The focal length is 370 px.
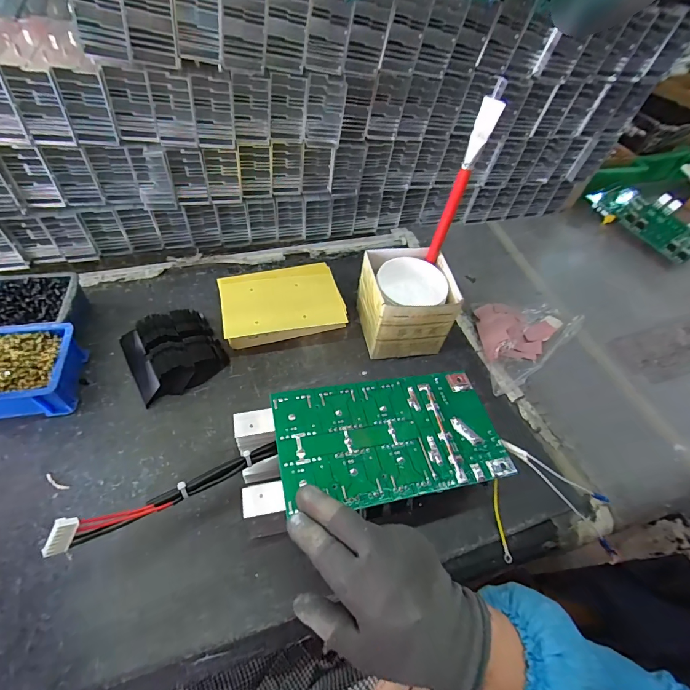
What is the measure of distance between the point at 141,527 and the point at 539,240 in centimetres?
90.4

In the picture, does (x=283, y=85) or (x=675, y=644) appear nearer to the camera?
(x=283, y=85)

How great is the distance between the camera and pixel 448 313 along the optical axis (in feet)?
1.555

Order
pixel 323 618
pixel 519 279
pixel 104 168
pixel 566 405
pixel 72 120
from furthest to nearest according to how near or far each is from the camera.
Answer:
pixel 519 279 > pixel 566 405 > pixel 104 168 > pixel 72 120 > pixel 323 618

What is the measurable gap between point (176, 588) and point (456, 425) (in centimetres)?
31.4

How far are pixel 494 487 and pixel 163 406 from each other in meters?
0.402

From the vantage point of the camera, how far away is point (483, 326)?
1.933 ft

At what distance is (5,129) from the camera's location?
1.478ft

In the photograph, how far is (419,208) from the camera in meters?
0.762

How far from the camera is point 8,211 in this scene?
510 mm

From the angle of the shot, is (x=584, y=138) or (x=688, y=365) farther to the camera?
(x=584, y=138)

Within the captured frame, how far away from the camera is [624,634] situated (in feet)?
2.294

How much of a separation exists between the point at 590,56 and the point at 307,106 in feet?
1.573

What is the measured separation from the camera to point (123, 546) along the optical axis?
14.14 inches

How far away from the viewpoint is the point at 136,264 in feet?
2.009

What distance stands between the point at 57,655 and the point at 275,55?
0.659 meters

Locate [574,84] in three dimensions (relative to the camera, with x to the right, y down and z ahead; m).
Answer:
(0.399, -0.453, 0.640)

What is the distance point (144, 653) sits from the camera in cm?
31.3

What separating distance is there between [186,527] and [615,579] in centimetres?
79.5

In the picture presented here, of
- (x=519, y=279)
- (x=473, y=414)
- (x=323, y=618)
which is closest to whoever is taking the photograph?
(x=323, y=618)

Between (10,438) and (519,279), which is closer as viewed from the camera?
(10,438)

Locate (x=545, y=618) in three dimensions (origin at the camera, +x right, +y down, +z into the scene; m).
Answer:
(0.160, 0.220, 0.295)

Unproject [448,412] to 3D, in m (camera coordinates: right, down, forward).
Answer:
(0.112, 0.073, 0.397)
